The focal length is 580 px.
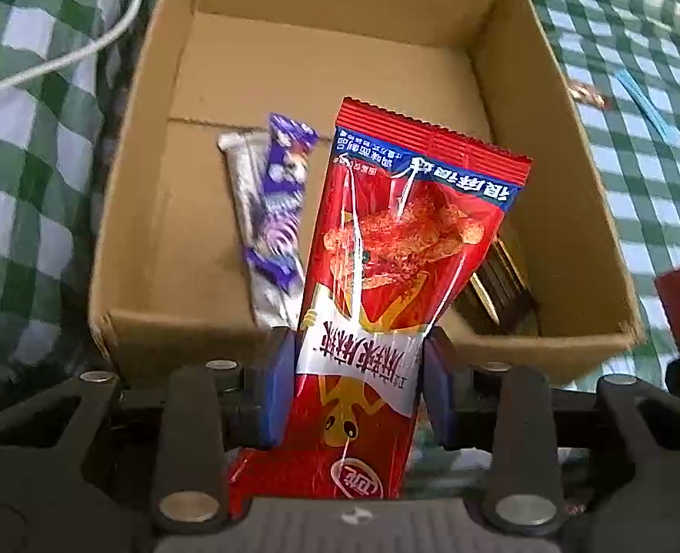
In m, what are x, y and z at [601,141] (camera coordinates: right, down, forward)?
(0.268, -0.133, 0.530)

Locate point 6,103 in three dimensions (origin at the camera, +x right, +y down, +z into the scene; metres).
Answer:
(-0.174, -0.083, 0.250)

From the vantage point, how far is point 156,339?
238 mm

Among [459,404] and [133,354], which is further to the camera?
[133,354]

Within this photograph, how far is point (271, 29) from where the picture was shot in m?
0.47

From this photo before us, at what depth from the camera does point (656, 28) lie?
0.66 metres

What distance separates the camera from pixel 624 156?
0.53 m

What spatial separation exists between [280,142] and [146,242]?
4.28 inches

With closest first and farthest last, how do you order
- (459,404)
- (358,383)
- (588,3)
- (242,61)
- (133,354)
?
1. (459,404)
2. (358,383)
3. (133,354)
4. (242,61)
5. (588,3)

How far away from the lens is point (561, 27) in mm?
605

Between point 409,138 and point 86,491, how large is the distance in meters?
0.13

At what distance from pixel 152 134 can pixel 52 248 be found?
0.335 feet

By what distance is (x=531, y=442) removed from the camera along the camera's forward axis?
0.08 m

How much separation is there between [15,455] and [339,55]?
1.507 feet

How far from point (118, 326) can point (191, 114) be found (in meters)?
0.22

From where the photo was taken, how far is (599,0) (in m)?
0.66

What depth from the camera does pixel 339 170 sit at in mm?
167

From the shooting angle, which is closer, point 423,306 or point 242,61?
point 423,306

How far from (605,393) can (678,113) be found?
25.36 inches

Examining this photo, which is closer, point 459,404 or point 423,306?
point 459,404

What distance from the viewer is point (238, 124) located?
41.0 centimetres

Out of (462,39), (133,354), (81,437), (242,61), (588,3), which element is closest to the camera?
(81,437)

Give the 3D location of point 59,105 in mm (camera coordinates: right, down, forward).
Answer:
(-163, -93, 290)
